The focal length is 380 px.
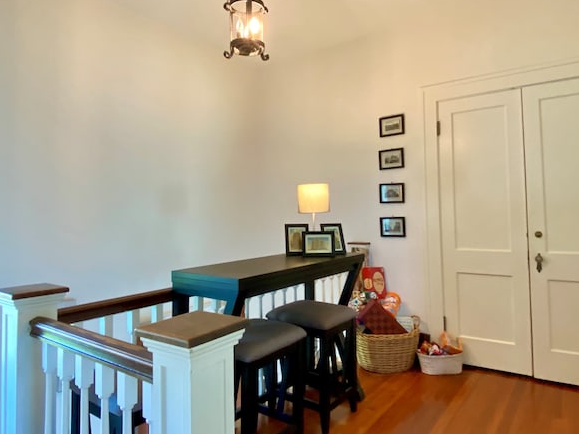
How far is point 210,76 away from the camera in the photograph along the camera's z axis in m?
3.79

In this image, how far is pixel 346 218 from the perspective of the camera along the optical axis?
144 inches

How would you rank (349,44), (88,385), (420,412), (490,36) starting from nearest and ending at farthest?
(88,385)
(420,412)
(490,36)
(349,44)

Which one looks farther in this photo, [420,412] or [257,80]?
[257,80]

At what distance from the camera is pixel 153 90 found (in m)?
3.25

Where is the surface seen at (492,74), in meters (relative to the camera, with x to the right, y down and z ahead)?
(1.58, -1.11, 2.94)

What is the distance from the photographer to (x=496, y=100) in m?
2.94

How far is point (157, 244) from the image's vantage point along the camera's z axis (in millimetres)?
3255

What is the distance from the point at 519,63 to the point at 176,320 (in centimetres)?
309

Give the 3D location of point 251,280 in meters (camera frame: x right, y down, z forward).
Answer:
(-0.17, 0.29, 1.72)

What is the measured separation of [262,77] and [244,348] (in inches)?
134

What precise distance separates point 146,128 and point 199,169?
25.5 inches

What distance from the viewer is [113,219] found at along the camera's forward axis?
9.66ft

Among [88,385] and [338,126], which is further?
[338,126]

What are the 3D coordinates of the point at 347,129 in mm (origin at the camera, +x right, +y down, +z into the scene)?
(564, -852, 3690)

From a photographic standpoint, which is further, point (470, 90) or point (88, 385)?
point (470, 90)

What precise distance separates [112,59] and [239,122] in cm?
145

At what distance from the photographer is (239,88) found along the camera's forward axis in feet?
13.5

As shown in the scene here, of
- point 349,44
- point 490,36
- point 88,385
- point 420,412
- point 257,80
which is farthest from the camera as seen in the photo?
point 257,80

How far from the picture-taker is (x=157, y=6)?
10.0 feet

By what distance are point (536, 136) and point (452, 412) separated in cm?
204

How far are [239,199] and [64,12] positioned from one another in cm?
217

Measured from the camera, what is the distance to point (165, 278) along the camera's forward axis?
3.30 meters
